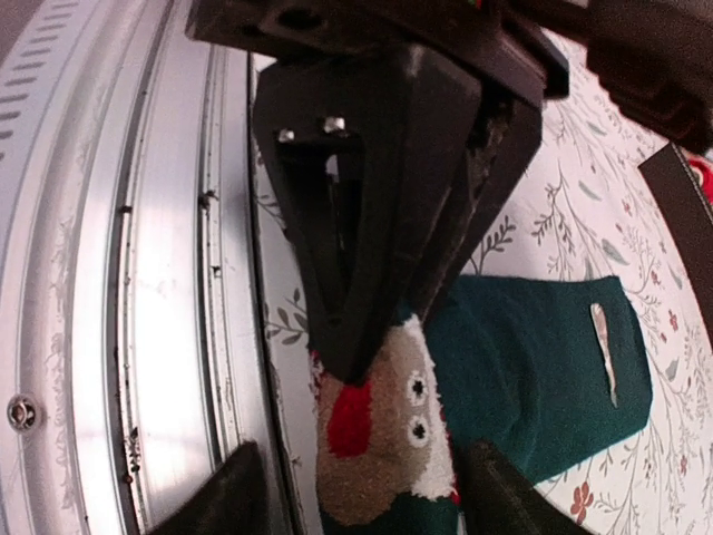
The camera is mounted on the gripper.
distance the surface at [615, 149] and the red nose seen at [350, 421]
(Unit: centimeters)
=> Approximately 33.4 cm
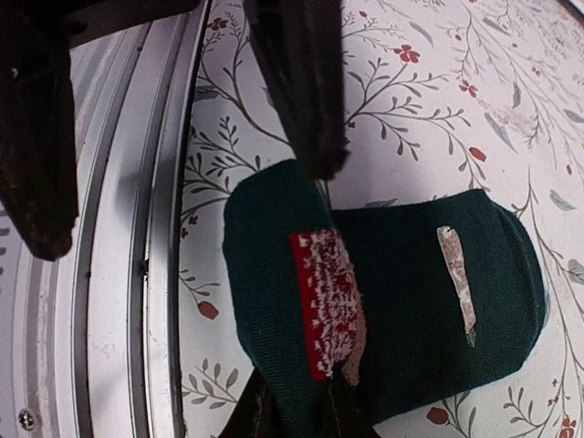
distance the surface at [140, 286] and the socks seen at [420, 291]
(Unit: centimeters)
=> Approximately 11.6 cm
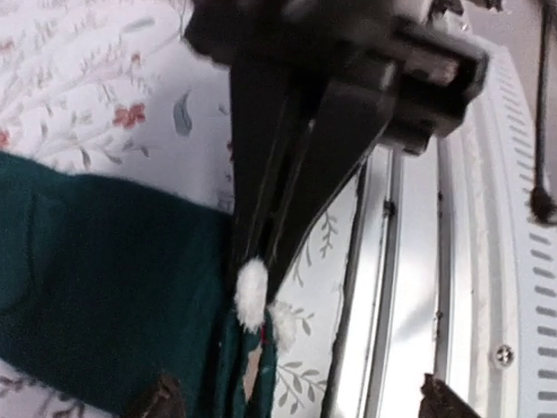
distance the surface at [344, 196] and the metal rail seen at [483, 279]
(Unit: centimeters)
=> Approximately 7.9 cm
